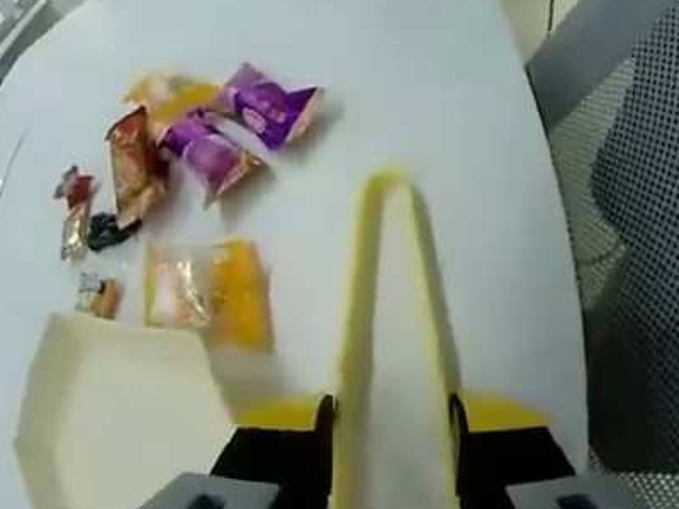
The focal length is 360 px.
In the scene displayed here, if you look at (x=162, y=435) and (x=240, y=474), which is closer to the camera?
(x=240, y=474)

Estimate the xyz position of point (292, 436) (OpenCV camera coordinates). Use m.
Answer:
(-0.014, 0.049, 0.088)

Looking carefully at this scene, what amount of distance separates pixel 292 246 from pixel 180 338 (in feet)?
0.216

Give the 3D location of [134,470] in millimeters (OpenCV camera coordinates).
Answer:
(-112, 112, 140)

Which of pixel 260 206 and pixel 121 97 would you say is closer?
pixel 260 206

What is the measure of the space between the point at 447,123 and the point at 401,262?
0.256 feet

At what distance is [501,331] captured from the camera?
13.0cm

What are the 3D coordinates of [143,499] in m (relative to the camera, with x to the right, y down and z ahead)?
(-0.108, 0.127, 0.134)

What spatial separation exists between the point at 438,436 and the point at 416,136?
0.454 ft

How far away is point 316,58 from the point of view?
0.208 metres

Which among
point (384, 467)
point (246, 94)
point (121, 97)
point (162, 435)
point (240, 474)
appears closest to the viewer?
point (240, 474)

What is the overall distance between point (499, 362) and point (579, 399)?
0.129 feet

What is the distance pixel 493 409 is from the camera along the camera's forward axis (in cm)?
9.1

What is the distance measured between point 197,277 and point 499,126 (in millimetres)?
164

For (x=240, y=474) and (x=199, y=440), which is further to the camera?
(x=199, y=440)

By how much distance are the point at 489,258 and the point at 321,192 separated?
0.084 m

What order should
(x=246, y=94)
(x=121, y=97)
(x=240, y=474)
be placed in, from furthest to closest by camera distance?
(x=121, y=97)
(x=246, y=94)
(x=240, y=474)

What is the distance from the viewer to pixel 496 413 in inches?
3.50

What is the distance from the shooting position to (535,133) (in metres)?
0.156

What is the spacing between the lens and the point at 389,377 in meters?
0.135

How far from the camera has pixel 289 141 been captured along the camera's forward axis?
184mm

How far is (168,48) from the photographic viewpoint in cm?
26.9

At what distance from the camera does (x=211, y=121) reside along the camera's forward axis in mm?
198
